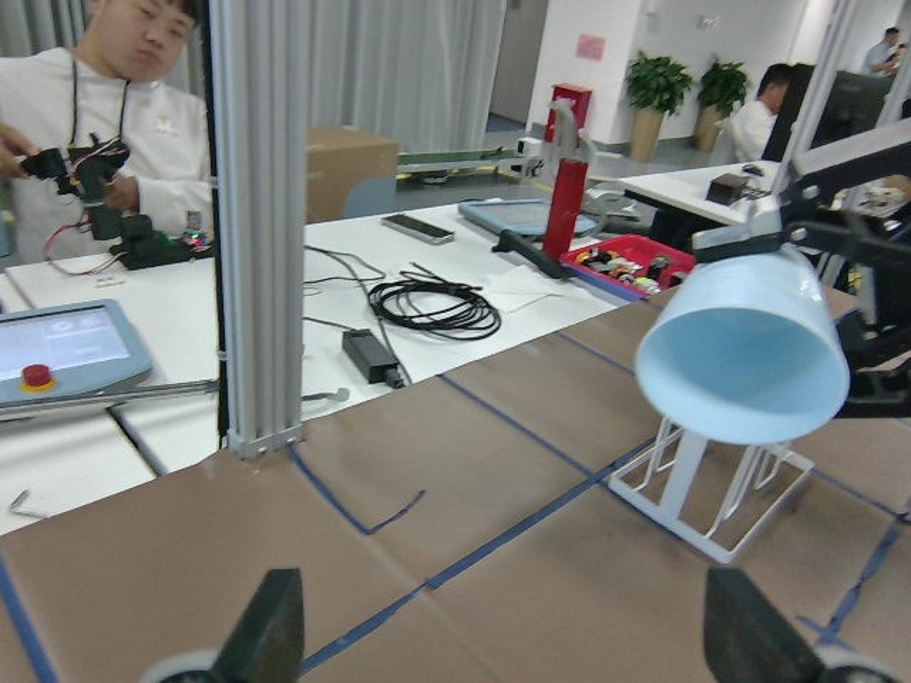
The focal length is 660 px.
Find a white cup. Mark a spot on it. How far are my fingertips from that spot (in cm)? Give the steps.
Where the fingertips would meet: at (510, 580), depth ≈ 16.0 cm
White cup: at (755, 370), depth ≈ 38.5 cm
Forward = object depth - fingertip depth = 38.5 - 16.0 = 22.5 cm
Right of the fingertips ≈ 16.0 cm
Down from the fingertips ≈ -4.2 cm
Straight-line distance = sqrt(forward^2 + right^2 + down^2) = sqrt(22.5^2 + 16.0^2 + (-4.2)^2) = 27.9 cm
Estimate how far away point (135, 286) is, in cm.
106.4
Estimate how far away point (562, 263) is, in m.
1.37
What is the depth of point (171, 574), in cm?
50.7
